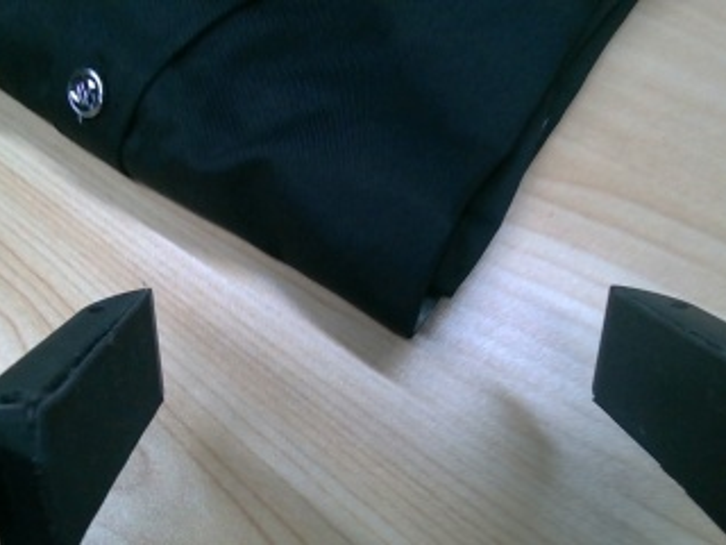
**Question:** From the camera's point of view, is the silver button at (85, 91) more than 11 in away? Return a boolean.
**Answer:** False

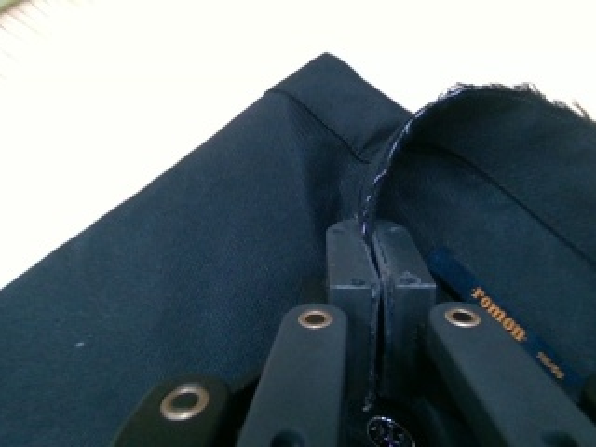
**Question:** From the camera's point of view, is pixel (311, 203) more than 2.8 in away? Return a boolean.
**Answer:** True

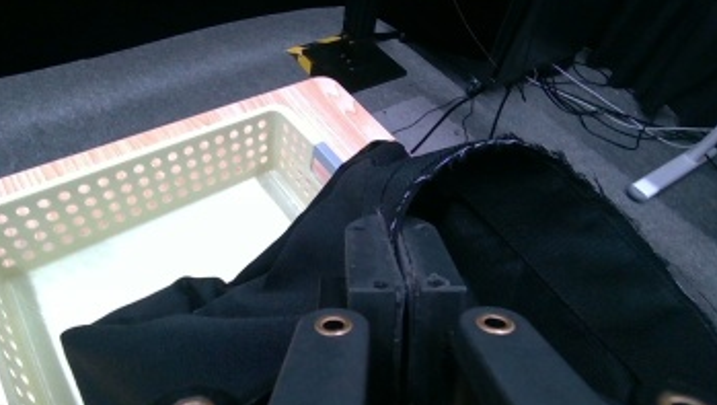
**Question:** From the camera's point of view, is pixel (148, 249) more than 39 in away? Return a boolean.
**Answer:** False

